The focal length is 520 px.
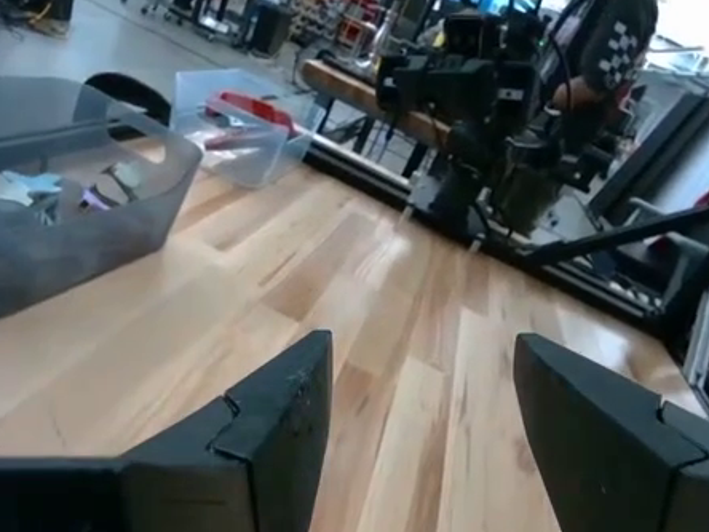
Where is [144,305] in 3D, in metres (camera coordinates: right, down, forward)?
(-0.143, 0.027, 0.360)

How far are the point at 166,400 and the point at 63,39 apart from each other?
4.51m

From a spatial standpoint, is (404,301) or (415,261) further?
(415,261)

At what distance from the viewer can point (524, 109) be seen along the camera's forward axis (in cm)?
53.0

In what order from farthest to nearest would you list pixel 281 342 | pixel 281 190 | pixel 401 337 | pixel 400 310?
pixel 281 190
pixel 400 310
pixel 401 337
pixel 281 342

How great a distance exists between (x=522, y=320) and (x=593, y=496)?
1.811 feet

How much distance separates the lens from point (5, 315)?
0.30 meters

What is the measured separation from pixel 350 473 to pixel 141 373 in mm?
137

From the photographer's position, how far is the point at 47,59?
3.39m

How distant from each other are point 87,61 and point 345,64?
8.500 feet

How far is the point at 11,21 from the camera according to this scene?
12.408 ft

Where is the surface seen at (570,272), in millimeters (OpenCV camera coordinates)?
(331, 10, 775)

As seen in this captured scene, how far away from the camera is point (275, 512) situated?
66 millimetres

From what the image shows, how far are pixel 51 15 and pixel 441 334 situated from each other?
194.19 inches

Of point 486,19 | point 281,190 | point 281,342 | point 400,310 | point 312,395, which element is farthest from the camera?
point 281,190

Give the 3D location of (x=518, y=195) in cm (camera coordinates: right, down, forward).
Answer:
(24.6, -10.6, 76.8)

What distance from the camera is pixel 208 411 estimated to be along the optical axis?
71mm

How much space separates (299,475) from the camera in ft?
0.26

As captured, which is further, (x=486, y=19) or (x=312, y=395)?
(x=486, y=19)

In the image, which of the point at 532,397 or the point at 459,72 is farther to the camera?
the point at 459,72

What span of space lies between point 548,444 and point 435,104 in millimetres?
542

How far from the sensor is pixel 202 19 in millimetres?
5328

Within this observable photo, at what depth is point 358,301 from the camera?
48.2 centimetres
